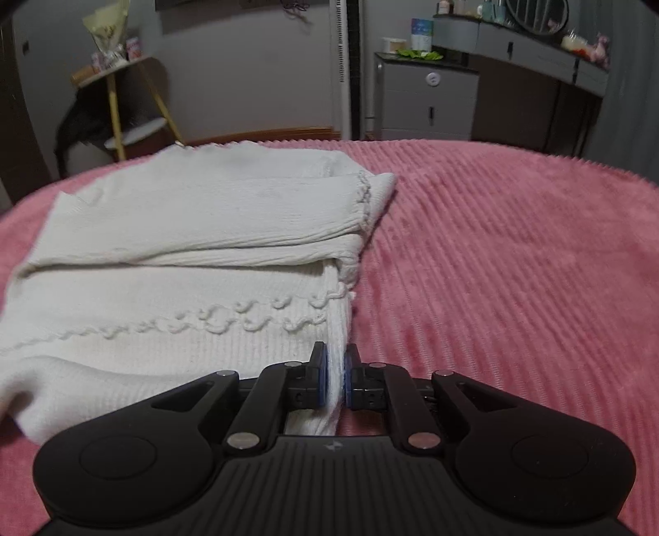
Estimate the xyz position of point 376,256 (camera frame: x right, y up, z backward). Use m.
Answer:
(0.031, 0.018, -0.230)

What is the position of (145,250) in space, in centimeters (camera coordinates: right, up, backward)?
(-16.0, 2.5, -22.4)

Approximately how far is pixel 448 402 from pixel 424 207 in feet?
0.748

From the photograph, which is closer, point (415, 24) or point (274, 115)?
point (415, 24)

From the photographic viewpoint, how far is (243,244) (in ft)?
0.726

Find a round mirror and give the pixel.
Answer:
(535, 16)

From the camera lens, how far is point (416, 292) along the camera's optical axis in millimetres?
208

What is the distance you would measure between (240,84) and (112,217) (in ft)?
4.959

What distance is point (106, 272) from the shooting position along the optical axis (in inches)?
8.93

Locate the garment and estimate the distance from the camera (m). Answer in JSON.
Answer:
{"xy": [185, 256], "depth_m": 0.225}

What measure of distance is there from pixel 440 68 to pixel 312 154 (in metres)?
1.019

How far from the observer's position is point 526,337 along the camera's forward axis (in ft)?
0.589

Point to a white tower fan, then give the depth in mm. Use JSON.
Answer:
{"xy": [346, 69], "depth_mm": 1107}

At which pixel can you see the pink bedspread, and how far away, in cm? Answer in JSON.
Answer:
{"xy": [514, 268], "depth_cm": 22.1}

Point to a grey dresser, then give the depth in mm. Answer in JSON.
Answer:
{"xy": [428, 103], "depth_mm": 1053}

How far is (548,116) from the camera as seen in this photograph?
52.29 inches

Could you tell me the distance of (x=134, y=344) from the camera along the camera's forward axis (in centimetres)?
17.4

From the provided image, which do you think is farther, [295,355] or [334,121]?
[334,121]

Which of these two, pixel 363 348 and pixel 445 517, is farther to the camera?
pixel 363 348

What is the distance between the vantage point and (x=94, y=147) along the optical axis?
1208 mm

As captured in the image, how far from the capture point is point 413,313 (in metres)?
0.197

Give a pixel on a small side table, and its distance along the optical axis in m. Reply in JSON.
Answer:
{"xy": [115, 103], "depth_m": 1.024}

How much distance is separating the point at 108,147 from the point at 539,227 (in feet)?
5.963
